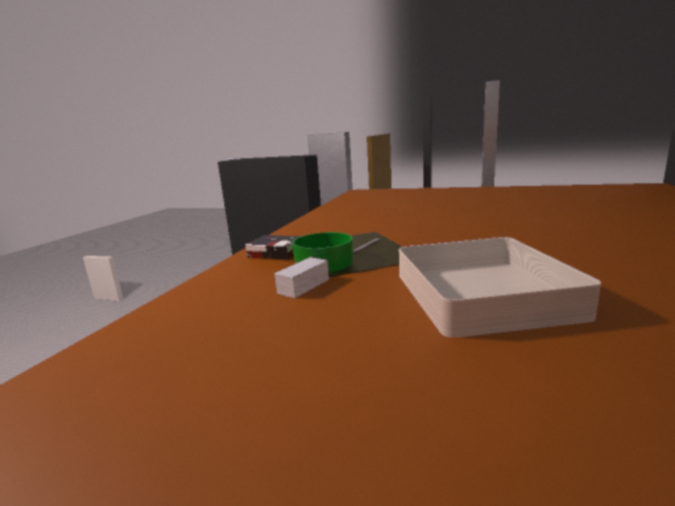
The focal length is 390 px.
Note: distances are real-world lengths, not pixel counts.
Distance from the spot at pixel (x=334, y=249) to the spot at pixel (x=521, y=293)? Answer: 34.2 centimeters
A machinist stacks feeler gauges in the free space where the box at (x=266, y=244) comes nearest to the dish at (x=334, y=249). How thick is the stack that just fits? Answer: 2.5 centimeters
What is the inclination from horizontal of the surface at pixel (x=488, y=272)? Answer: 0 deg
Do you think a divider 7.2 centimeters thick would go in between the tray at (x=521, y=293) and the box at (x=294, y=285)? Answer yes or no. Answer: yes
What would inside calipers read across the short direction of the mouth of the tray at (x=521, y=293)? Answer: 20.3 centimeters
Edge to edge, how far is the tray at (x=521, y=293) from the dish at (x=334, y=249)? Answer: 10.6 centimeters
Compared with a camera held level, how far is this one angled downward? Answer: 17 deg
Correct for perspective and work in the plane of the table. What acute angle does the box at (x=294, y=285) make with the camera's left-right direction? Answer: 54 deg
